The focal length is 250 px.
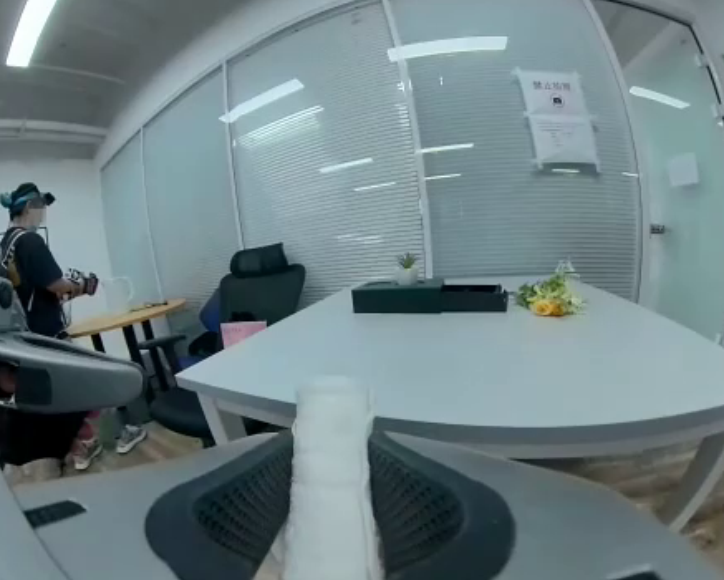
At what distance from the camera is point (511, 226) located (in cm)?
110.8

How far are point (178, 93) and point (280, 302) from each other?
6.516ft

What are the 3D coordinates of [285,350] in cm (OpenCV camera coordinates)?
(-15.5, 12.4, 48.7)

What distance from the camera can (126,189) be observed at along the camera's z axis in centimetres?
181.8

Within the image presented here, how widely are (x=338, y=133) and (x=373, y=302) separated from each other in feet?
3.388

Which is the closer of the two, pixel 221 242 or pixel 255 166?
pixel 255 166

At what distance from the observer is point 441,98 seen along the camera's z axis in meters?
1.077

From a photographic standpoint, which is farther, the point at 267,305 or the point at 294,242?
the point at 294,242

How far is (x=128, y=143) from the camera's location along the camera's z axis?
172.5 centimetres

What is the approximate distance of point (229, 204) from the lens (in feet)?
4.892

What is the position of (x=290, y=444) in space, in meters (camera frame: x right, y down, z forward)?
(-0.028, 0.064, 0.090)

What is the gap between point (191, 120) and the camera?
57.76 inches

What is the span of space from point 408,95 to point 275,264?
3.678ft

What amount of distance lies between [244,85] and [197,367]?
5.977 feet

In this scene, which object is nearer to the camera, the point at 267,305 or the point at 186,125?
the point at 267,305

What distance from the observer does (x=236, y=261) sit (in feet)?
4.414

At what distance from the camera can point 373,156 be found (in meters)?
1.214

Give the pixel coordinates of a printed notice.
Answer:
(557, 118)
